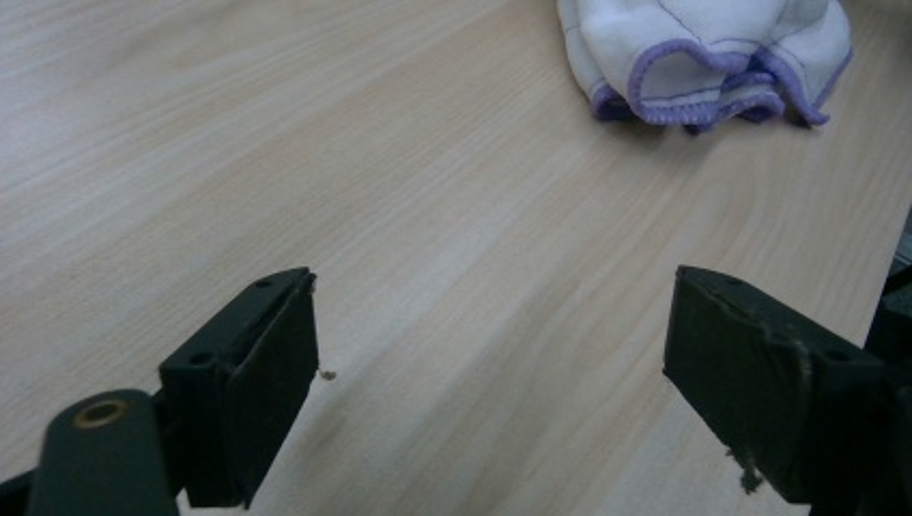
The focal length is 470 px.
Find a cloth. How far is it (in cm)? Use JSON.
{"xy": [706, 54], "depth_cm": 15.7}
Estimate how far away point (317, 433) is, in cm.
11.2
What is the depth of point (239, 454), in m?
0.065
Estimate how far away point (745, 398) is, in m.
0.072
